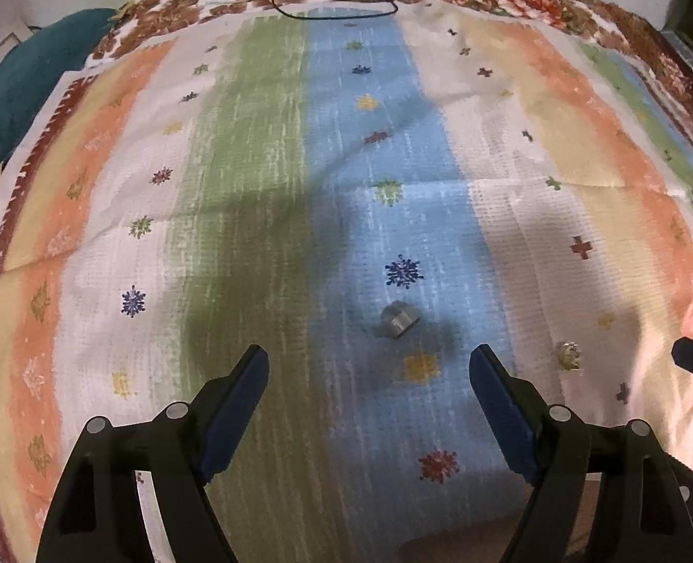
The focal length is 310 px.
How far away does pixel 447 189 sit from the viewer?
208 millimetres

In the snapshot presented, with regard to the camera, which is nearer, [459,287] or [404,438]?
[404,438]

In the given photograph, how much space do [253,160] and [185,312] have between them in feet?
0.414

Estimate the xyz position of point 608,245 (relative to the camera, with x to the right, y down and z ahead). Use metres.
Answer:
(0.211, -0.027, 0.187)

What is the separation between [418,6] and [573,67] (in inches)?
10.69

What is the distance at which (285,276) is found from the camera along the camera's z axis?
0.622 ft

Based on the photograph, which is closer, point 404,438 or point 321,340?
point 404,438

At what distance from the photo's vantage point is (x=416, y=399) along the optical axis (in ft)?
0.525

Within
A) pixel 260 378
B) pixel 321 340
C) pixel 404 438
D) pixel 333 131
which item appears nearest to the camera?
pixel 260 378

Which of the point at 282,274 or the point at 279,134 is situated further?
the point at 279,134

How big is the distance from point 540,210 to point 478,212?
0.178ft

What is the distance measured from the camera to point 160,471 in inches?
2.05

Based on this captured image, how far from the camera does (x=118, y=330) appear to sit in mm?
173

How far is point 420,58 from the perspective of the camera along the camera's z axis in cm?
28.1

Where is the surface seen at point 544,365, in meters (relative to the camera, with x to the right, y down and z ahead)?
(0.121, 0.054, 0.160)

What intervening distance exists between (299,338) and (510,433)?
0.125 meters

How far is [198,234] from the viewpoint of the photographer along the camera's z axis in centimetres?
20.1

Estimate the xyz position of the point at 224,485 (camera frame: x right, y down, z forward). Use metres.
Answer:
(-0.069, 0.114, 0.137)

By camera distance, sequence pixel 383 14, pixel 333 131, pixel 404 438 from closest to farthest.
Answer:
pixel 404 438
pixel 333 131
pixel 383 14

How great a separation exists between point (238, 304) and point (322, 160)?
0.122 metres

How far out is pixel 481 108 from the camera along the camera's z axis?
9.47 inches

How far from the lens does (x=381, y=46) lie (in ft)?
0.957
